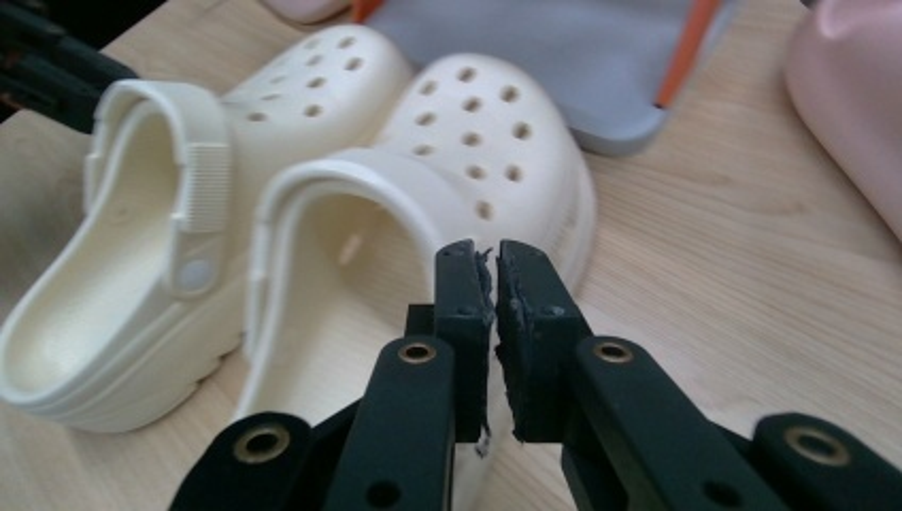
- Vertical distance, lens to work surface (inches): 8
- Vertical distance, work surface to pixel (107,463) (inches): 0
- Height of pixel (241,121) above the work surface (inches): 3
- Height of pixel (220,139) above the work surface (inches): 4
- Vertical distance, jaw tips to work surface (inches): 4
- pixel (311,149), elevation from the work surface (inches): 2
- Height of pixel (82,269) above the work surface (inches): 2
